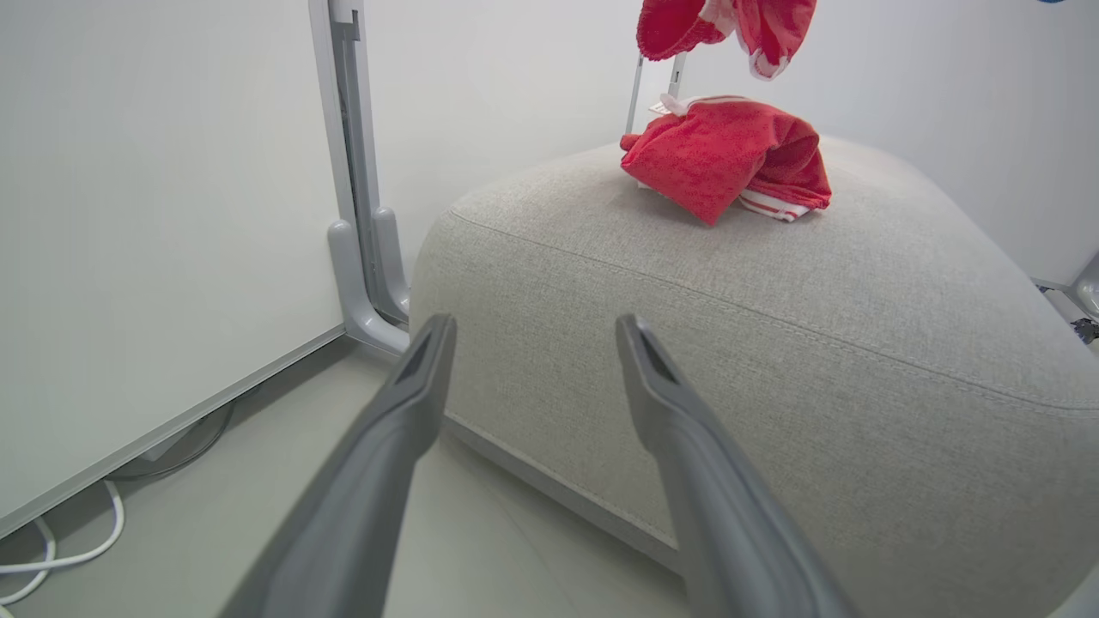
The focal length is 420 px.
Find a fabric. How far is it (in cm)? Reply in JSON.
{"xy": [723, 151], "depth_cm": 30.2}
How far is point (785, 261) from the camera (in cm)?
29.8
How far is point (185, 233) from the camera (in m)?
0.424
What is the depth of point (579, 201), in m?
0.379
